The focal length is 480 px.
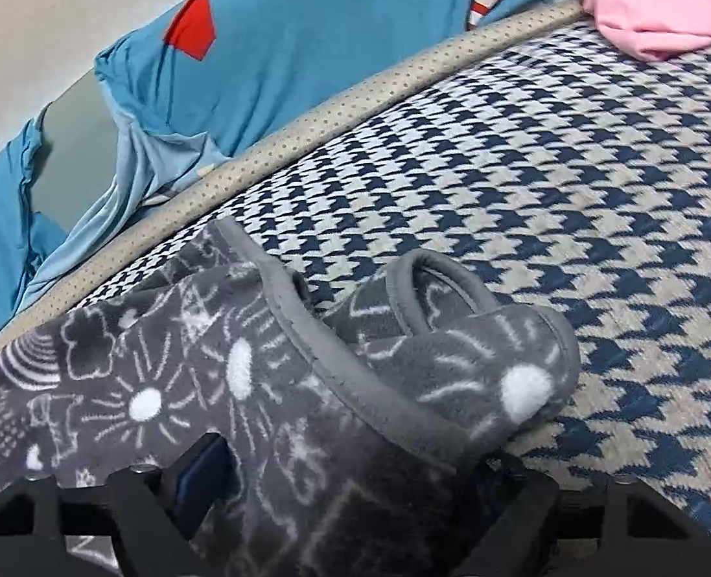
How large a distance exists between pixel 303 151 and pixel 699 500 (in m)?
0.35

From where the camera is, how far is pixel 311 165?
357mm

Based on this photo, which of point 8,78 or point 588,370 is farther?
point 8,78

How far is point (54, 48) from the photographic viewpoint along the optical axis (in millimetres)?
397

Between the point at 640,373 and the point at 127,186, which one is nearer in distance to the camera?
the point at 640,373

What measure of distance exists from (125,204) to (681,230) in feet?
1.36

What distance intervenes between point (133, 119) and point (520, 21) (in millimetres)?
344

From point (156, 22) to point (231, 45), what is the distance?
0.270 feet

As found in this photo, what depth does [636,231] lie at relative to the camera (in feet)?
0.59

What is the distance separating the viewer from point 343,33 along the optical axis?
374 mm

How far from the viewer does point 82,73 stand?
0.42 metres

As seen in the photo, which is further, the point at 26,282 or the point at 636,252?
the point at 26,282

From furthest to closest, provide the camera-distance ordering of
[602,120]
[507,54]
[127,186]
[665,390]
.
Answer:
1. [127,186]
2. [507,54]
3. [602,120]
4. [665,390]

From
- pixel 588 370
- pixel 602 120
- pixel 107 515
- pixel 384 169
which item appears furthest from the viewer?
pixel 384 169

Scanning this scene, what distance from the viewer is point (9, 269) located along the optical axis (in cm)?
41.7

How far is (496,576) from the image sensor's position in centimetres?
5.7

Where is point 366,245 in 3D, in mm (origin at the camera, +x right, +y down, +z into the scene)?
(6, -23, 258)

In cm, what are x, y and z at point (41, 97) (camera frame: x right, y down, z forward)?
(-33.5, -21.9, 42.1)

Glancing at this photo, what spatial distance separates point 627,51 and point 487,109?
11.1 centimetres

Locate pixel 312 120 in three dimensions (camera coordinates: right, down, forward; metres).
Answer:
(-0.033, -0.138, 0.383)

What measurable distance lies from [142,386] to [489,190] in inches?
7.33

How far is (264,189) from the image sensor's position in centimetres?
36.6

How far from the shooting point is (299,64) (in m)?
0.38
